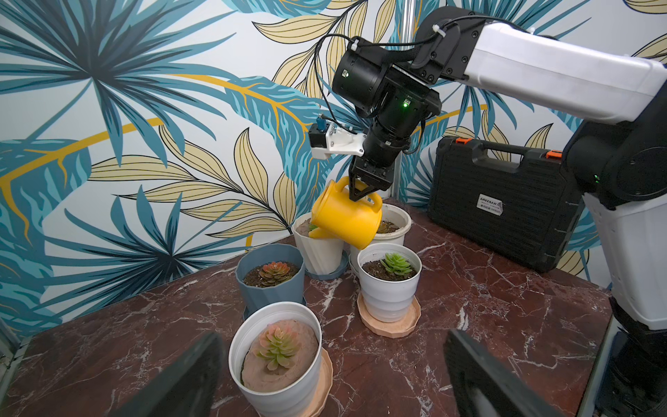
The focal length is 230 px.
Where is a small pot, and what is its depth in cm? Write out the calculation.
Position in the image: (387, 296)
Endpoints: (359, 275), (415, 289)
Apparent span = √((415 - 359)² + (289 - 275)²) = 58 px
True span ≈ 11.0 cm
Distance = focal length × true span / apparent span = 230 × 11.0 / 58 = 43.6 cm
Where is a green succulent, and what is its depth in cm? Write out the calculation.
Position in the image: (279, 343)
Endpoints: (259, 342), (295, 353)
Apparent span = √((295 - 259)² + (353 - 342)²) = 38 px
True span ≈ 5.4 cm
Distance = focal length × true span / apparent span = 230 × 5.4 / 38 = 32.7 cm
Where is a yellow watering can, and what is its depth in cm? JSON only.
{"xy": [346, 219], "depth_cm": 44.4}
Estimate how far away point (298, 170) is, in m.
0.791
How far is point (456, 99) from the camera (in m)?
0.794
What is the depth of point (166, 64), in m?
0.515
